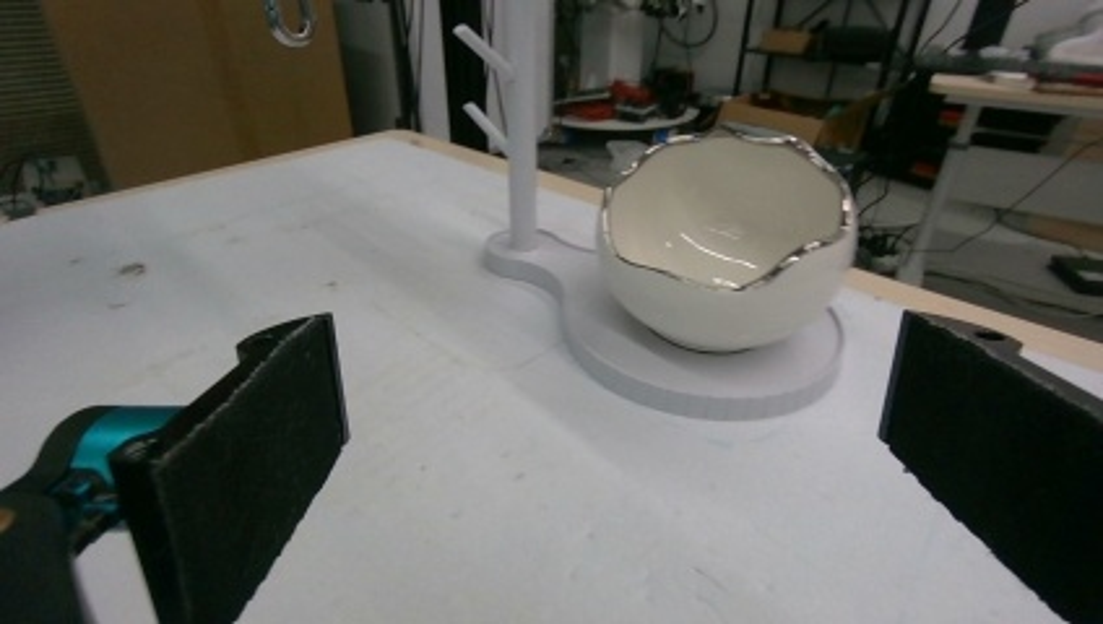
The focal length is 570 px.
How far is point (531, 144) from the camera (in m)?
0.384
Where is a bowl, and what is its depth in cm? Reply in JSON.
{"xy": [724, 222], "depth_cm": 34.8}
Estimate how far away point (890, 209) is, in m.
2.180
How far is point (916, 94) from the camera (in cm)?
224.0
